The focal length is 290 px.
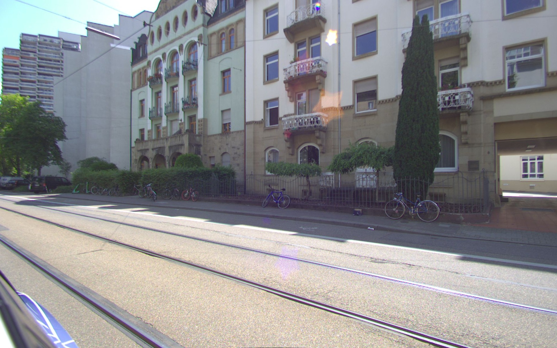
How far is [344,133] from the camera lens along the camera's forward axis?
18.3m

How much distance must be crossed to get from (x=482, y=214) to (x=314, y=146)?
37.3 feet

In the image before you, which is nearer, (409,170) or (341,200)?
(409,170)

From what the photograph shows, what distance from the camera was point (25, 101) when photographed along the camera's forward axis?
50.1 metres

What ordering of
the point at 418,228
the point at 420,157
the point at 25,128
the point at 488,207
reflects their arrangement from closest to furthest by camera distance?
the point at 418,228, the point at 420,157, the point at 488,207, the point at 25,128

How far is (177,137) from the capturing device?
85.8 ft

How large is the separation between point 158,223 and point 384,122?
13.2 meters

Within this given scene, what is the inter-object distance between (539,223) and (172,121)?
29041mm

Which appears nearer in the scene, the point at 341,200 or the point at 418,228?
the point at 418,228

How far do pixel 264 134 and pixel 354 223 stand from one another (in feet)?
46.8

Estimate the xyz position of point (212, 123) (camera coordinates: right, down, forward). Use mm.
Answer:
(-5576, -4323, 26225)

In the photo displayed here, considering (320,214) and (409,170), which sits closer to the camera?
(409,170)

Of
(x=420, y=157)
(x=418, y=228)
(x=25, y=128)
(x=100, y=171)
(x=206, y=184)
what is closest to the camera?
(x=418, y=228)

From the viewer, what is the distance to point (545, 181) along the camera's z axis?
95.3 ft

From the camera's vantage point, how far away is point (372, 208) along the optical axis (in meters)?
11.0

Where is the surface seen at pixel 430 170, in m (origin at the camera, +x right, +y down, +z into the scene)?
(5.65, -0.11, 10.49)

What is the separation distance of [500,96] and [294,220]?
36.6 feet

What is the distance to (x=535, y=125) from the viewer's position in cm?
1313

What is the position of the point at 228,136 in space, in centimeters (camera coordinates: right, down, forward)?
(-391, -303, 2485)

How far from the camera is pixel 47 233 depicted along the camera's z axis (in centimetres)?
771

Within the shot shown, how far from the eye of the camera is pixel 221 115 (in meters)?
25.7

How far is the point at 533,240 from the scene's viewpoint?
720 centimetres

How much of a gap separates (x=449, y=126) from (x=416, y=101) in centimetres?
516
